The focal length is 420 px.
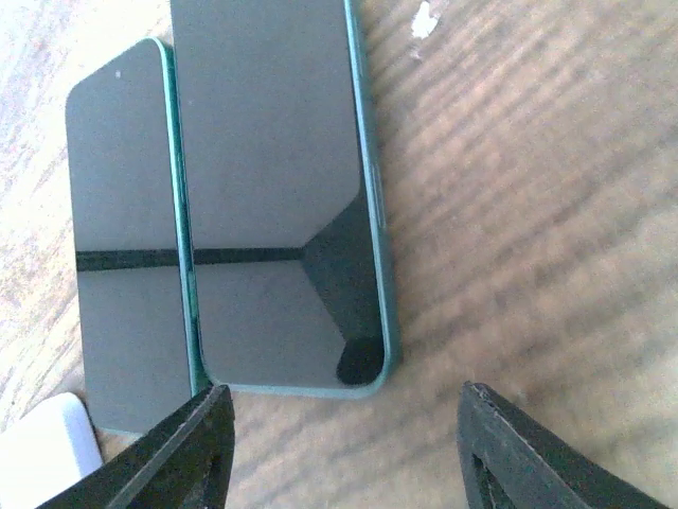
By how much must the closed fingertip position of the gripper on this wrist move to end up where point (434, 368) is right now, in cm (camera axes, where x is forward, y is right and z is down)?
(1.2, 2.3, -0.6)

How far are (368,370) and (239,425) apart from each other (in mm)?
60

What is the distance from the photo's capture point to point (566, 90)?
0.092m

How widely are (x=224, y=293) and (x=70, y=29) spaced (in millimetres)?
168

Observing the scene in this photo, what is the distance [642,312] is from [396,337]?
5.4cm

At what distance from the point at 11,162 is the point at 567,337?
0.282 meters

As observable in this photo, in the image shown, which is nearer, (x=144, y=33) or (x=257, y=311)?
(x=257, y=311)

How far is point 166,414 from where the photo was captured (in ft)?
0.481

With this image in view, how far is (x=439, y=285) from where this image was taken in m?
0.106

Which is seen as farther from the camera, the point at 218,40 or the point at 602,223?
the point at 218,40

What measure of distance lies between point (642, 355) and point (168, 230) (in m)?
0.141

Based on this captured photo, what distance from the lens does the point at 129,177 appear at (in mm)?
157

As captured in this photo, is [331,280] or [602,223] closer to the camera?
[602,223]

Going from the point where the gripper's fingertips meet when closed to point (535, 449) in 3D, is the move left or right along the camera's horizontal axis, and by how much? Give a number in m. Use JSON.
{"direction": "right", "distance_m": 0.028}

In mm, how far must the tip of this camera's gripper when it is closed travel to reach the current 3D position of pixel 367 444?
28

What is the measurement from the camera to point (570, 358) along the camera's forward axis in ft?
0.299

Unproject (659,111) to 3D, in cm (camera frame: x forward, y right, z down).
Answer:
(8.4, 6.4, -3.0)

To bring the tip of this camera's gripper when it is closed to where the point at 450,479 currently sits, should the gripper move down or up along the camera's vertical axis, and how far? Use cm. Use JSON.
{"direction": "down", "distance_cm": 2.1}

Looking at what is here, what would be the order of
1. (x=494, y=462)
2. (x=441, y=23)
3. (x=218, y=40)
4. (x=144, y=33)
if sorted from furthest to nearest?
(x=144, y=33)
(x=218, y=40)
(x=441, y=23)
(x=494, y=462)

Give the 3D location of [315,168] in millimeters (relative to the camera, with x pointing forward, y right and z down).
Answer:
(115, -8, -25)

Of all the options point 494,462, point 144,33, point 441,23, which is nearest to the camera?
point 494,462

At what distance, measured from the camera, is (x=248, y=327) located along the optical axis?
0.128 metres

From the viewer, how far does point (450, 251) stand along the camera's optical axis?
0.105 metres

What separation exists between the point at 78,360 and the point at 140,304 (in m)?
0.067

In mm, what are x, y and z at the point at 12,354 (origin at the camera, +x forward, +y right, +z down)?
(226, -182, 53)

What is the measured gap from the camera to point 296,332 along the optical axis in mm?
119

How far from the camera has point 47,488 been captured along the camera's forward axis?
0.594 ft
